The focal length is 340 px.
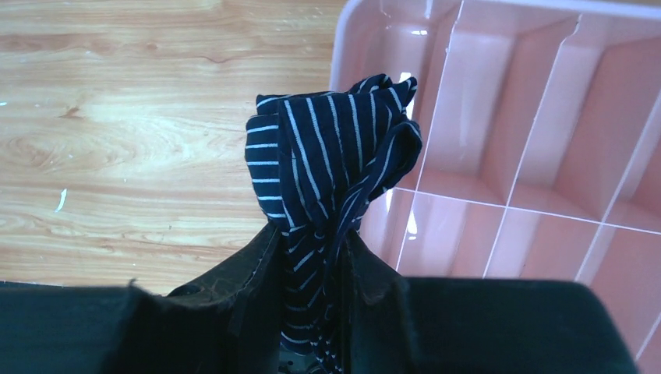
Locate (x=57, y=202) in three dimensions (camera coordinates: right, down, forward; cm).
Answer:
(-29.0, 1.9, 35.5)

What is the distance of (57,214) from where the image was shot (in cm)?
36.0

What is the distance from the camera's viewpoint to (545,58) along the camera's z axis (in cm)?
23.4

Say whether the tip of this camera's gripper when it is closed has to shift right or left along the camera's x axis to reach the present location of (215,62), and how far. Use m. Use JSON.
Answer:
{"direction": "left", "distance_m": 0.089}

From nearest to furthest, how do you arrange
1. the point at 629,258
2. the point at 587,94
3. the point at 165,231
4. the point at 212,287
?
the point at 212,287 < the point at 587,94 < the point at 629,258 < the point at 165,231

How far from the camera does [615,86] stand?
225 mm

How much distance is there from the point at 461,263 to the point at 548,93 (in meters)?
0.16

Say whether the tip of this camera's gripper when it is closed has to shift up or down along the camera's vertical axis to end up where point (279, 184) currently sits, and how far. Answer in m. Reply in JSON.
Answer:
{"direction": "up", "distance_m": 0.018}

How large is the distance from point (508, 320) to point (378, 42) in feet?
0.85

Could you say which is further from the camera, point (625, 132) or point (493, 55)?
point (493, 55)

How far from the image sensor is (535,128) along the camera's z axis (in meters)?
0.26

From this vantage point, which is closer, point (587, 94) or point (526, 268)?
point (587, 94)

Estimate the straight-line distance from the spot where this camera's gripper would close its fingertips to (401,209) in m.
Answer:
0.16

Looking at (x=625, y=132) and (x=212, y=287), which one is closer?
(x=212, y=287)

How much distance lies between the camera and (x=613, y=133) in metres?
0.22

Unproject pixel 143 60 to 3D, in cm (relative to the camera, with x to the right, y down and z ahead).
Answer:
(-16.1, -10.9, 29.1)

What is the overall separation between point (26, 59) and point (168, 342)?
392 mm

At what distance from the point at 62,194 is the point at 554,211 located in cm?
45.1

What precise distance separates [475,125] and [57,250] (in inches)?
18.00

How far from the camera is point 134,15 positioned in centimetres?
28.0

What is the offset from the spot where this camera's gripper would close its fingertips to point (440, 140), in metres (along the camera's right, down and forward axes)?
(0.099, -0.055, 0.125)

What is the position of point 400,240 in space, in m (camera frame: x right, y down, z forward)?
(0.067, 0.051, 0.306)

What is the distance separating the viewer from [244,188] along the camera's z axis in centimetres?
31.6

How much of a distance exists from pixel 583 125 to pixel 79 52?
42.4 cm

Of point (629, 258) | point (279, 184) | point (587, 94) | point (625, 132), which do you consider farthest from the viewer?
point (629, 258)

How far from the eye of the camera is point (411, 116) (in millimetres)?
272

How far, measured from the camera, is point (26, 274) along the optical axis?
39.6 centimetres
